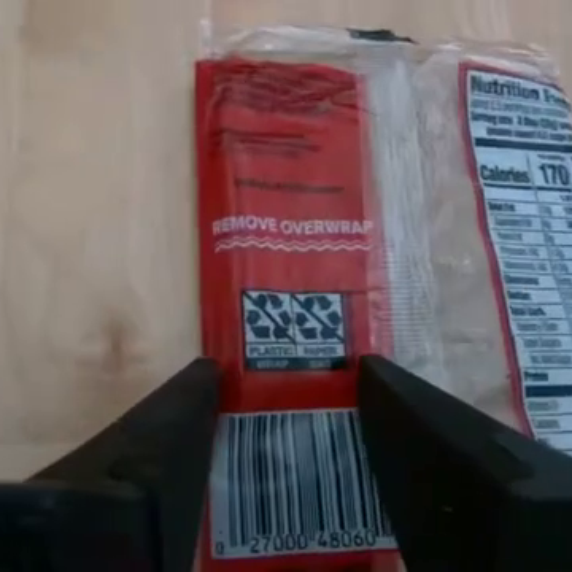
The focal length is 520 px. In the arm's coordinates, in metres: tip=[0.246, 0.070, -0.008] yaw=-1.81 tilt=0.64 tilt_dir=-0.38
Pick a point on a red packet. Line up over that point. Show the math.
Red packet: pixel (293, 280)
Where the gripper would land: (284, 375)
Offset right in the picture ≈ 0.001 m
Offset up in the picture ≈ 0.019 m
Picture right, in the arm's axes = (cos(yaw), sin(yaw)) = (cos(-1.81), sin(-1.81)) = (-0.237, -0.972)
Picture up, in the arm's axes = (-sin(yaw), cos(yaw)) = (0.972, -0.237)
Move = offset right * picture right + offset up * picture up = 0.001 * (-0.237, -0.972) + 0.019 * (0.972, -0.237) = (0.018, -0.005) m
Target = tip + move = (0.246, 0.070) + (0.018, -0.005) = (0.264, 0.065) m
Length of the move = sqrt(0.018^2 + (-0.005)^2) = 0.019 m
Lined up to begin with (within 0.02 m)? 0.019 < 0.02, so yes
